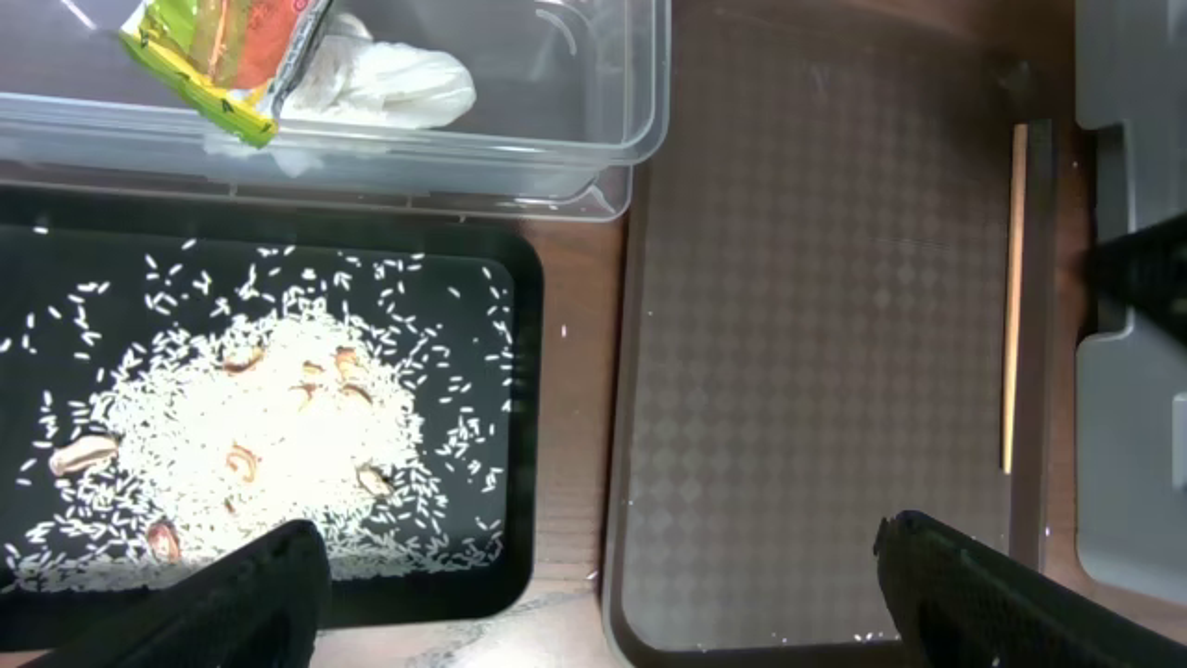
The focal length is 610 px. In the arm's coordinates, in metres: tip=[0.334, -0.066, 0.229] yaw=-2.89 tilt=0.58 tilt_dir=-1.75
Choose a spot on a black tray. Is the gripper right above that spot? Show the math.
Black tray: pixel (108, 229)
Where the gripper would land: (479, 423)
Gap right in the picture ≈ -0.176 m
Gap up in the picture ≈ 0.093 m
Picture right, in the arm's axes = (cos(yaw), sin(yaw)) = (cos(-2.89), sin(-2.89)) = (-0.969, -0.249)
Picture up, in the arm's axes = (-sin(yaw), cos(yaw)) = (0.249, -0.969)
Move = gap right × picture right + gap up × picture up = -0.176 × (-0.969, -0.249) + 0.093 × (0.249, -0.969) = (0.194, -0.046) m
Goal = tip + move = (0.334, -0.066) + (0.194, -0.046) = (0.528, -0.112) m
Length of the move = √(0.194² + (-0.046)²) = 0.199 m
Lined up (within 0.02 m)? 0.199 ≥ 0.02, so no
